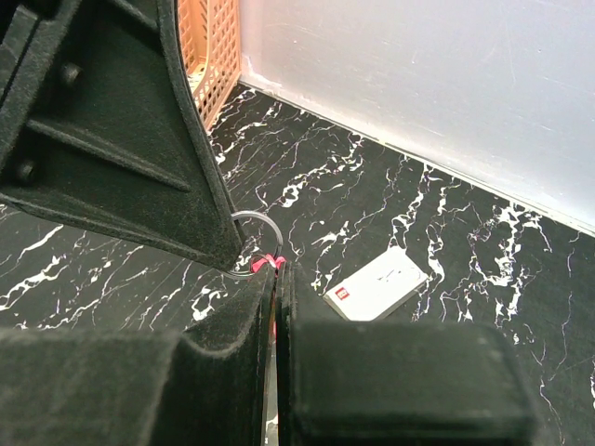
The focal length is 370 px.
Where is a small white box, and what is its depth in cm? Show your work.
Pixel: (370, 293)
Endpoints: (362, 267), (391, 310)
Apparent span = √((391 − 362)² + (310 − 267)²) = 52 px
Real span ≈ 5.7 cm
Depth = focal length × real span ÷ apparent span = 370 × 5.7 ÷ 52 = 40.6 cm
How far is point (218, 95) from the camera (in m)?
0.60
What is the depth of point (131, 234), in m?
0.12
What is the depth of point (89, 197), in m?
0.11
